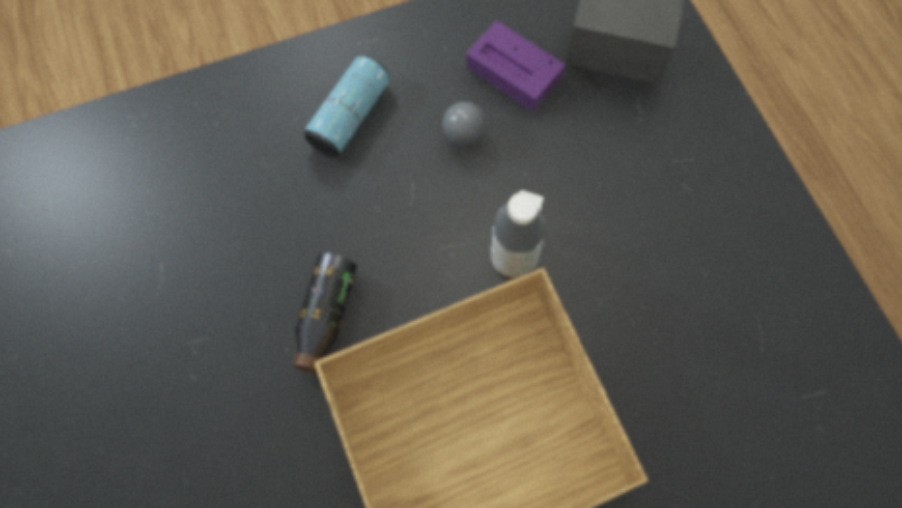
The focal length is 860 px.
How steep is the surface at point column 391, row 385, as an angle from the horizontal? 0°
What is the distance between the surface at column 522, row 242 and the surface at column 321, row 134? 12 inches
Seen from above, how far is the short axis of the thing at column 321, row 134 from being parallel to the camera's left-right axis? 30°
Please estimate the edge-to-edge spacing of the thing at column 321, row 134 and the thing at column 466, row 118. 4 inches
